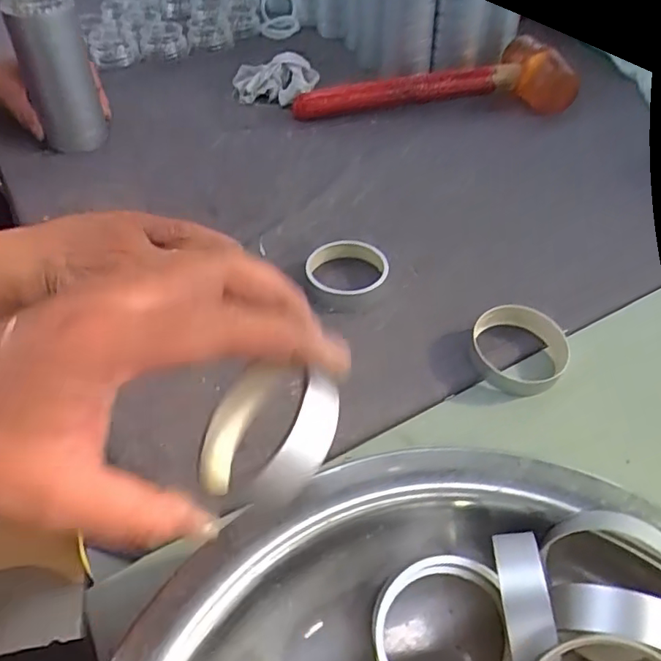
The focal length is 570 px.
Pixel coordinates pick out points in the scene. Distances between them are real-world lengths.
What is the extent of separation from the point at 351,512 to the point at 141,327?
144 millimetres

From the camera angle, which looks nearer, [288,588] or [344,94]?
[288,588]

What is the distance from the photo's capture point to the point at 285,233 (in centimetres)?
49.4

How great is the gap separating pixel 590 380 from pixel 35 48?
21.83 inches

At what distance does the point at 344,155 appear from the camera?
0.558m

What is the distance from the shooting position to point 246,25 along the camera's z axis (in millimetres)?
789

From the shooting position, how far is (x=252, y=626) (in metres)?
0.258

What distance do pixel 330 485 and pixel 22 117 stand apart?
522 mm

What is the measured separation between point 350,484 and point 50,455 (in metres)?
0.142

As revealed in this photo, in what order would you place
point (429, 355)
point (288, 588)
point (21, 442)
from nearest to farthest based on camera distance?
point (21, 442)
point (288, 588)
point (429, 355)

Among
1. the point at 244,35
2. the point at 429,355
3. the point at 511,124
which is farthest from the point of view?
the point at 244,35

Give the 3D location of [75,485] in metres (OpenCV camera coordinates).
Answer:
(-0.086, 0.052, 0.194)

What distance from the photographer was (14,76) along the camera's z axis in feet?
1.917

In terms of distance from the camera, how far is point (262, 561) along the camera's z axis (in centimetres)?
26.2

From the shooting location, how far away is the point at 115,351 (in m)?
0.188

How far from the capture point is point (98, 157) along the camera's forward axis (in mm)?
607

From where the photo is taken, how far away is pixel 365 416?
1.233 feet

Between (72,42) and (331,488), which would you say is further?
(72,42)

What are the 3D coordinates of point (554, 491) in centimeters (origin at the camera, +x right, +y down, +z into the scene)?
(10.6, 7.6, 27.3)

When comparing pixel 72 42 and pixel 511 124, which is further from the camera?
pixel 511 124

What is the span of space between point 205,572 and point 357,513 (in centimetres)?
7.6

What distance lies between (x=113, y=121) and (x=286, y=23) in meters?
0.271

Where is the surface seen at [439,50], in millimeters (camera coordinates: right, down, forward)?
(122, -314, 646)
